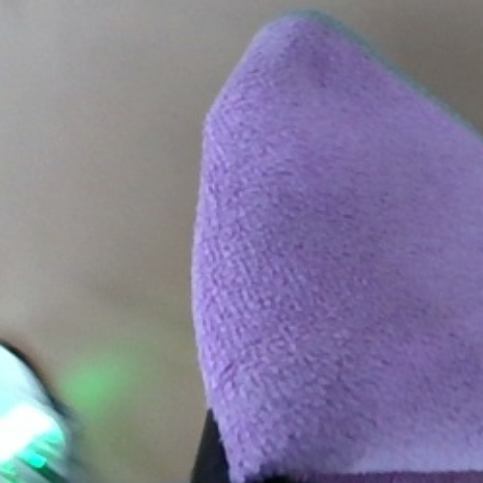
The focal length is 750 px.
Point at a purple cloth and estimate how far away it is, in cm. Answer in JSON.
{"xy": [404, 313], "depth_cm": 14.8}
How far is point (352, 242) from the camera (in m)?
0.154
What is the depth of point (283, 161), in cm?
16.0
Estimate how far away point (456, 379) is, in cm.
14.3
